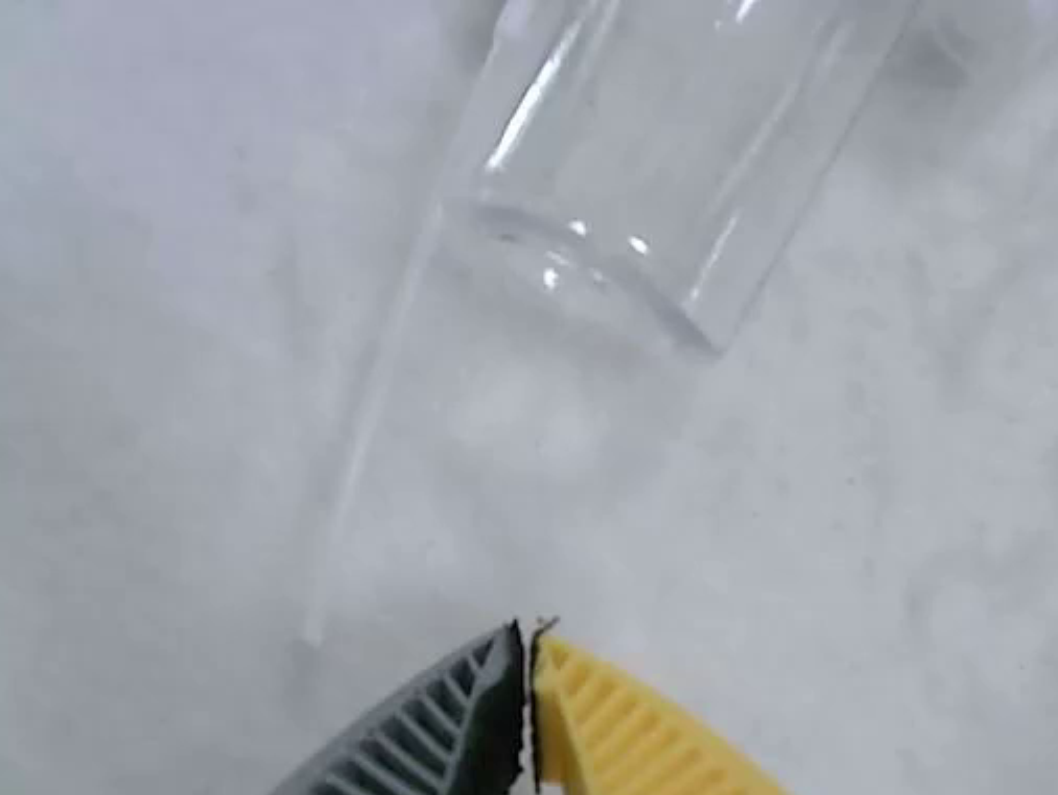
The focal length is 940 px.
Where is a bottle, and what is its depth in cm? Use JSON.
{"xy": [636, 170], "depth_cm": 15.1}
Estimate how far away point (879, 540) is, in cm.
14.3
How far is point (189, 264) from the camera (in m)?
0.162
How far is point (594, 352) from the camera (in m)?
0.151
